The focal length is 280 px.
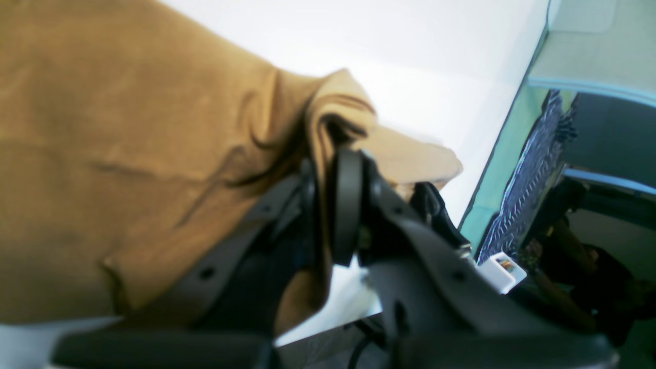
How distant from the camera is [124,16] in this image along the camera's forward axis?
113 mm

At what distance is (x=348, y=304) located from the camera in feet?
1.105

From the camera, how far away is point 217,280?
0.061m

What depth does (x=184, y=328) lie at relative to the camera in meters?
0.051
